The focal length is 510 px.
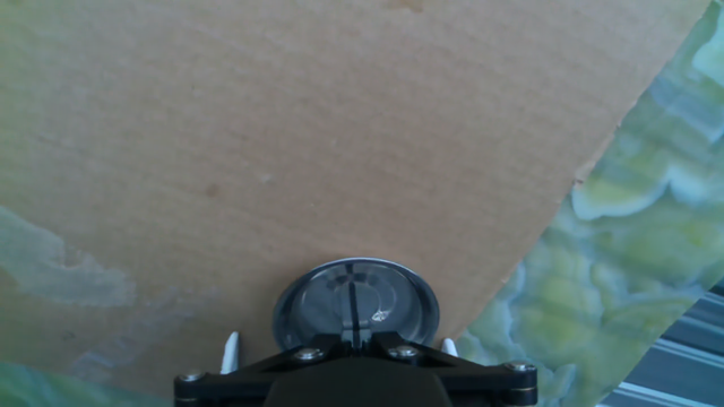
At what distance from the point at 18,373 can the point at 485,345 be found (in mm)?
240

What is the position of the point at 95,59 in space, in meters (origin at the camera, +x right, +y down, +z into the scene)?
(-0.095, -0.049, 0.180)

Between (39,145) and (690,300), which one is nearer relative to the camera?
(39,145)

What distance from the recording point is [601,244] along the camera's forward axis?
247 mm

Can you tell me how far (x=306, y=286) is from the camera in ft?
0.753

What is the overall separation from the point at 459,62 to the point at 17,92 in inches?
6.32

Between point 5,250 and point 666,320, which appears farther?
point 666,320

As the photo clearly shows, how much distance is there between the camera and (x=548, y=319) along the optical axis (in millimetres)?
271

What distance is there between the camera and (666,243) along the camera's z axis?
0.248 meters

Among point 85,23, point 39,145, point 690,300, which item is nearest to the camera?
point 85,23

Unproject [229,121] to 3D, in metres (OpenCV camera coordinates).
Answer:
(-0.052, -0.029, 0.194)

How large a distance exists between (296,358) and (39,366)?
0.646 feet

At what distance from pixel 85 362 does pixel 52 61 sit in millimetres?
152

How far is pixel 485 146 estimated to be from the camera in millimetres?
208

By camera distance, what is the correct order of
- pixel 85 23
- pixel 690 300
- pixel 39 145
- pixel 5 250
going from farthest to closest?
pixel 690 300 → pixel 5 250 → pixel 39 145 → pixel 85 23

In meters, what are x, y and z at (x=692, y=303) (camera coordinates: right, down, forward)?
(0.173, 0.055, 0.271)

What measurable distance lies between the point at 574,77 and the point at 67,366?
269mm

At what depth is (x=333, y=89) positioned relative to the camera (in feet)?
0.625

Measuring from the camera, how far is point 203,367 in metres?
0.261

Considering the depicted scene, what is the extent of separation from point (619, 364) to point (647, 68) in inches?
6.96

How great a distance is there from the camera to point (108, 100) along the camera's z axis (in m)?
0.188

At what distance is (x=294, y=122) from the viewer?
0.196 m

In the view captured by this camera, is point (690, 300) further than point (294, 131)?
Yes
